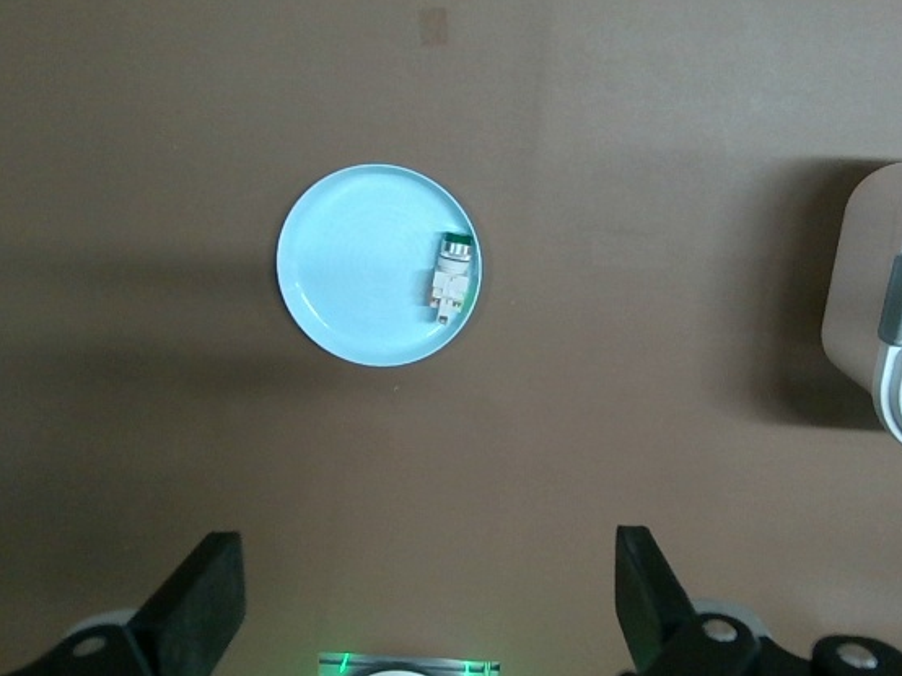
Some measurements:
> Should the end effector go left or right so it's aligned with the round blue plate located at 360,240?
Left
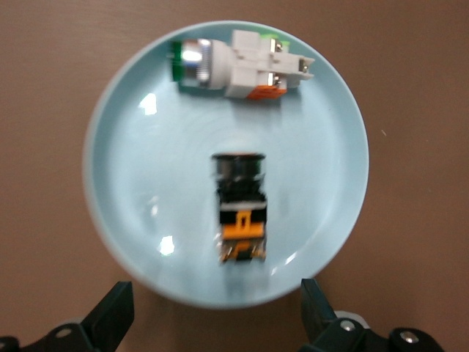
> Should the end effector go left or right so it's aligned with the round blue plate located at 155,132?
Left
